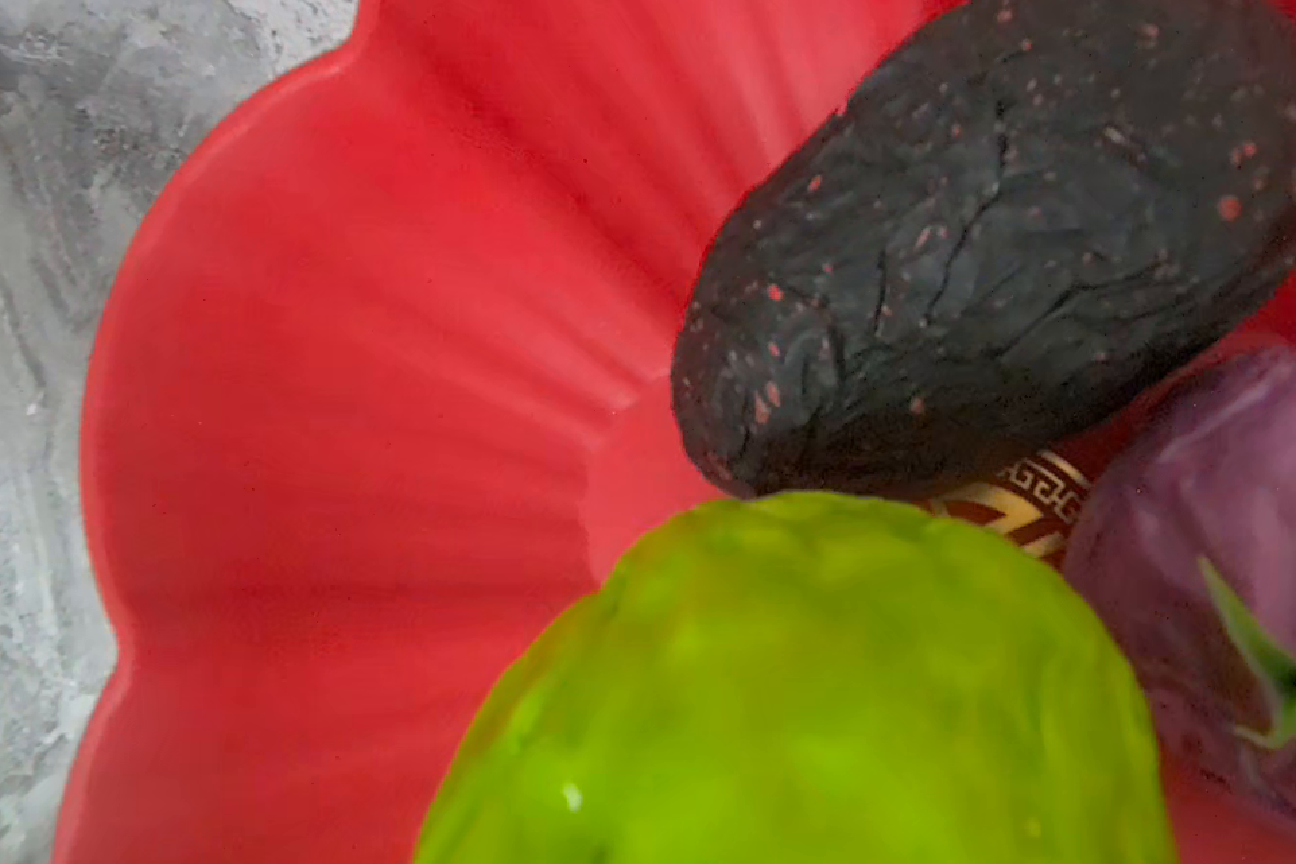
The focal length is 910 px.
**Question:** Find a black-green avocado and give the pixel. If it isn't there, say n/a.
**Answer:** column 1001, row 210

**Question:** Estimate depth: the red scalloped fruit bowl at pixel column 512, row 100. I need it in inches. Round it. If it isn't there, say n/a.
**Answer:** 5 inches

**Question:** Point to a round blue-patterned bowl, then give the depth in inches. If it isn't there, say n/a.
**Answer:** n/a

